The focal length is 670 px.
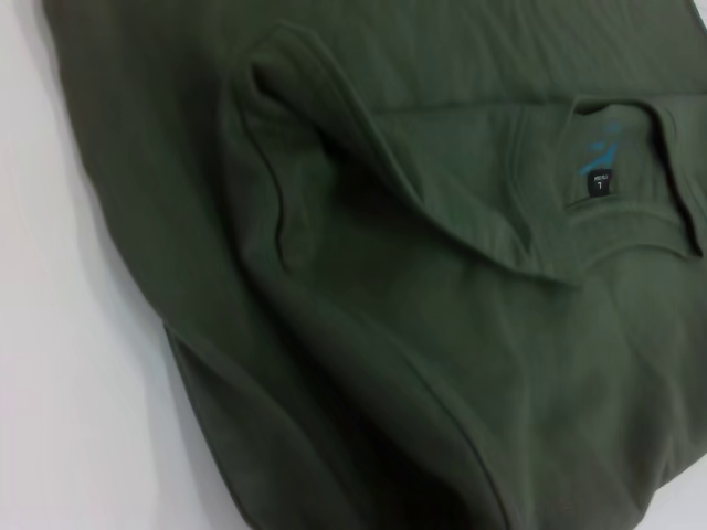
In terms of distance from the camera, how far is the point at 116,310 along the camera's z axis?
192 millimetres

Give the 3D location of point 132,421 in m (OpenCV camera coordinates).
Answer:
(-0.059, 0.042, 0.185)

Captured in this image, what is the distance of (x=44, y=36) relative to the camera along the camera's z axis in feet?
0.674

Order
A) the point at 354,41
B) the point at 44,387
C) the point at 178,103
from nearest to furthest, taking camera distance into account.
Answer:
the point at 44,387 → the point at 178,103 → the point at 354,41

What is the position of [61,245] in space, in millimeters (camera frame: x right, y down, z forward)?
(-80, -7, 189)

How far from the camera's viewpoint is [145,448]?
185 millimetres

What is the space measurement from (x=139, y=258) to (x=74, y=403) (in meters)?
0.043

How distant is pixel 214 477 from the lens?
19.4 centimetres

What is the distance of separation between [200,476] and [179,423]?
0.053 feet

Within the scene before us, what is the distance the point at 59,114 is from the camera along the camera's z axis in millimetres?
201

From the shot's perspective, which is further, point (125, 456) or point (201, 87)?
point (201, 87)

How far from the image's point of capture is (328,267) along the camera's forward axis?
0.225 meters

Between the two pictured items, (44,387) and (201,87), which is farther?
(201,87)

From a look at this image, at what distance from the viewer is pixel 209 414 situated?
0.194m

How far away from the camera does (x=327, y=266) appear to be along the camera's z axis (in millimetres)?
225
